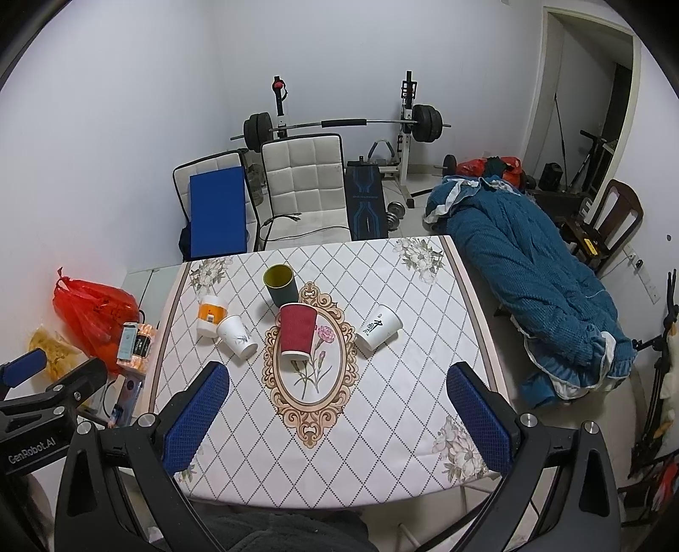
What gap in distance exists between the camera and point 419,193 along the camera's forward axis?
223.6cm

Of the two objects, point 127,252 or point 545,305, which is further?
point 545,305

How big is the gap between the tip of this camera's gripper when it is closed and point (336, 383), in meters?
0.46

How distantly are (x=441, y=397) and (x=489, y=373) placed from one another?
0.470 ft

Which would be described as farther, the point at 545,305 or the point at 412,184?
the point at 412,184

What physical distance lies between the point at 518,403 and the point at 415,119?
6.936 ft

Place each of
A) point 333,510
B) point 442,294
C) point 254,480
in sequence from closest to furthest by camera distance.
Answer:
point 333,510 < point 254,480 < point 442,294

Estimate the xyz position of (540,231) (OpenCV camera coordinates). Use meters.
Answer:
(1.293, -0.366, 1.270)

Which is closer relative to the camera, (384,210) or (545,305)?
(545,305)

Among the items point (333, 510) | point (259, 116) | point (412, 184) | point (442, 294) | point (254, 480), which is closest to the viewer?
point (333, 510)

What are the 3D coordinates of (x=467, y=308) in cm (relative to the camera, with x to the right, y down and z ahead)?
(35.0, 5.2, 64.3)

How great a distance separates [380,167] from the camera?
2.27m

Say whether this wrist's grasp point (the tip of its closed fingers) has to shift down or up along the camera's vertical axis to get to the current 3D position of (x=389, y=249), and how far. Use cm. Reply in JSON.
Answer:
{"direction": "up", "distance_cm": 15.8}

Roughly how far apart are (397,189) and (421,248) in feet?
5.66

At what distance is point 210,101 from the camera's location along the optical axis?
139.1 centimetres

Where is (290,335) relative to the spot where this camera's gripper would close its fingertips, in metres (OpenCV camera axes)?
(-0.102, 0.064, 0.425)

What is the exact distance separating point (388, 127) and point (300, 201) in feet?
4.45

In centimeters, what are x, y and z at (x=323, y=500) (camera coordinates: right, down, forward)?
(-2.8, 41.9, 39.4)

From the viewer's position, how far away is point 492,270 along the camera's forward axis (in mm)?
1253

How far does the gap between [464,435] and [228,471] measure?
1.695 feet

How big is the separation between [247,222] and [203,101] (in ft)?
3.42

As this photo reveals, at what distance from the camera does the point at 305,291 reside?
27.78 inches

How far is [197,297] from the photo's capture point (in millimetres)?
714

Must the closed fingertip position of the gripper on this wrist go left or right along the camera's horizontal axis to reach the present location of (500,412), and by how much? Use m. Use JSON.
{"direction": "right", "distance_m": 0.056}

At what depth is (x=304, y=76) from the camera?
63.00 inches

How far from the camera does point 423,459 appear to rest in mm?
434

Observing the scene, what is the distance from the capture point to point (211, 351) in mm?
609
